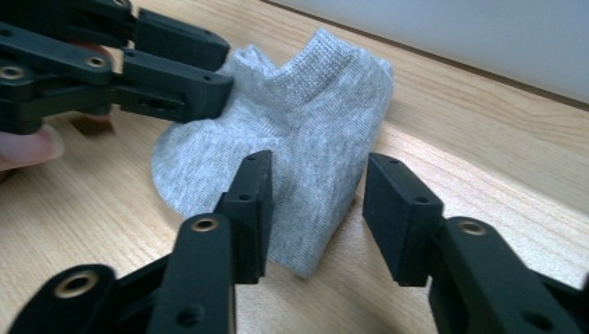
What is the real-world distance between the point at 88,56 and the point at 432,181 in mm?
127

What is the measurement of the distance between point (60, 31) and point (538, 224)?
0.194 m

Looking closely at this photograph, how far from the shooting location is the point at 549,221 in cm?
9.8

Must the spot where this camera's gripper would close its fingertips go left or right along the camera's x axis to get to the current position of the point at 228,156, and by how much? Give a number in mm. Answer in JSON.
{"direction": "left", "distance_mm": 31}

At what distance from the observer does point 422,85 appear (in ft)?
0.447

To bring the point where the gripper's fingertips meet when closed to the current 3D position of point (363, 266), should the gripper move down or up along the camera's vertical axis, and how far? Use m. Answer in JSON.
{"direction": "down", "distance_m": 0.027}

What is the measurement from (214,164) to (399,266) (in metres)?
0.065

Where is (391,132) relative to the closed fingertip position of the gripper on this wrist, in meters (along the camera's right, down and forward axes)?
(0.032, -0.021, 0.014)

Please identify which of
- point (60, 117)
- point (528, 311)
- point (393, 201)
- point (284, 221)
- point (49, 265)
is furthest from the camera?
point (60, 117)

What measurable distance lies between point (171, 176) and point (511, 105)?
137mm

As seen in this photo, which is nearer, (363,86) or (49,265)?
(363,86)

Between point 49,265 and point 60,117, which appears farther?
point 60,117

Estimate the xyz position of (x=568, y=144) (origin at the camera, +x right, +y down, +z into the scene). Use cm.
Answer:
(10.1, -0.8, 11.1)

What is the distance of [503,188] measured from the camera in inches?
4.19

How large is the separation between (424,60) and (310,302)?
0.393 feet

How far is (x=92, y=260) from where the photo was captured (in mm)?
120

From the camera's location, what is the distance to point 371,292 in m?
0.096

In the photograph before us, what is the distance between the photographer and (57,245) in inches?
4.99

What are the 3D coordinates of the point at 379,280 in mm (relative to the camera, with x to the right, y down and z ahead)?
(28, 37, 98)

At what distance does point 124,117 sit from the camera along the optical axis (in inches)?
6.32

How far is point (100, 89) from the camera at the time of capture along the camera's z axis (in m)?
0.100

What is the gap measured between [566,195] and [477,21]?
71 mm

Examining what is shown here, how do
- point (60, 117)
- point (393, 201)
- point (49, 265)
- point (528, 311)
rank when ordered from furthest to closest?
point (60, 117) → point (49, 265) → point (393, 201) → point (528, 311)

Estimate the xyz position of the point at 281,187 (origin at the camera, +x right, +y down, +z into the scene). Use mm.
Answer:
(-4, 7, 97)

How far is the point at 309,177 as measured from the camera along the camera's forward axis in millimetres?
94

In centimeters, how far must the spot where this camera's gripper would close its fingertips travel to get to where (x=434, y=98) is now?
6.7

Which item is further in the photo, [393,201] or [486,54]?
[486,54]
